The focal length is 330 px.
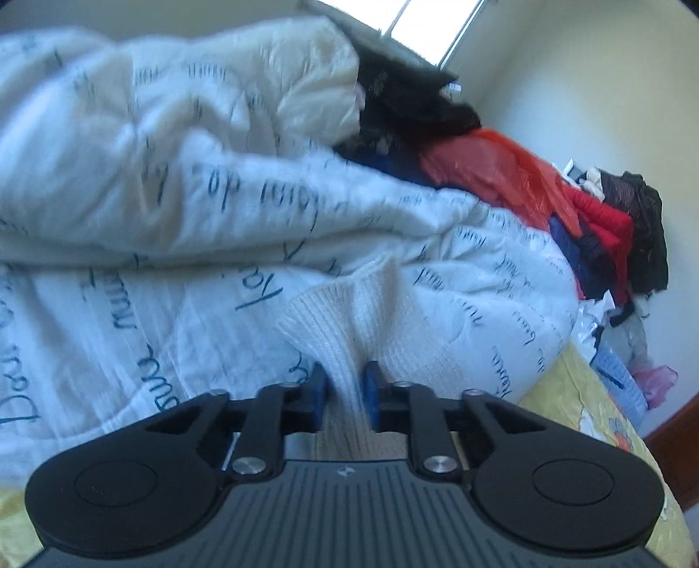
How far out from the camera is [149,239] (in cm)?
11.6

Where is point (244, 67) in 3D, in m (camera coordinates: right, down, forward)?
(-0.098, -0.218, 0.255)

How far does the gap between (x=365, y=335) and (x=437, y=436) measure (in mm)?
75

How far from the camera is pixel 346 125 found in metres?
0.34

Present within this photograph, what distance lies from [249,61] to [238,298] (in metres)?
0.27

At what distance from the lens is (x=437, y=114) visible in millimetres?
599

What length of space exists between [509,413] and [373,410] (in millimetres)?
43

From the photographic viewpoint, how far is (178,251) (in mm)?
125

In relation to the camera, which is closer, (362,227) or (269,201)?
(269,201)

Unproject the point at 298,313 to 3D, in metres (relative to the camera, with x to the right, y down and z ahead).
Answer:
(-0.019, 0.009, 0.130)

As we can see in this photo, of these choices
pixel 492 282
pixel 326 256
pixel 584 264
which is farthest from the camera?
pixel 584 264

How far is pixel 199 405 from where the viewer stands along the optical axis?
83 millimetres

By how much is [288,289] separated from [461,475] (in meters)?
0.12

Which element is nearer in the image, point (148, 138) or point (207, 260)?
point (148, 138)

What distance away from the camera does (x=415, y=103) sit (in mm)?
561

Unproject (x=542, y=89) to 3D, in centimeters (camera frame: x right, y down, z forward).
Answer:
(141.4, -144.1, 169.4)

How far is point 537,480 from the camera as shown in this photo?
48 mm

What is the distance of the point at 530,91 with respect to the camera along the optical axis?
1.77m

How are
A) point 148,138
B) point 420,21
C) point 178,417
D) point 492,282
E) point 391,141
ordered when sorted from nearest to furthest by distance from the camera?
point 178,417, point 148,138, point 492,282, point 391,141, point 420,21

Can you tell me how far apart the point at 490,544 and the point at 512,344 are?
0.22 m

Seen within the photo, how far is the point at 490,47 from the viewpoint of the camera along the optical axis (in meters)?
1.68

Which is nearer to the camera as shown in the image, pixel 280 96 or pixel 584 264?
pixel 280 96

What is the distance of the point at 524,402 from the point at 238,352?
237 mm
